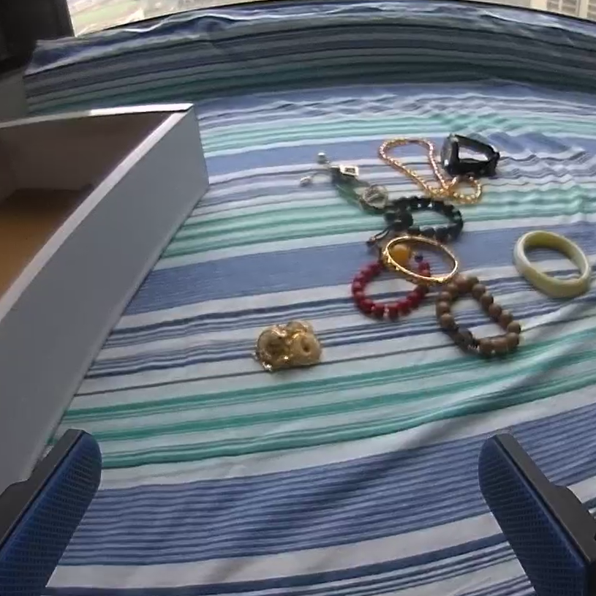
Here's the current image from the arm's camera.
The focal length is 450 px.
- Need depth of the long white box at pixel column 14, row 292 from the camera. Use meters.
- I'd say 0.243 m.
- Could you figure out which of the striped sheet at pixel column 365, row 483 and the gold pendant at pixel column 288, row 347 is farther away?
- I think the gold pendant.
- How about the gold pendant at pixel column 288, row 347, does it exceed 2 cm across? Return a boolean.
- true
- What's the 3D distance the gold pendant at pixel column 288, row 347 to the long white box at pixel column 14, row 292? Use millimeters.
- I'd say 188 mm.
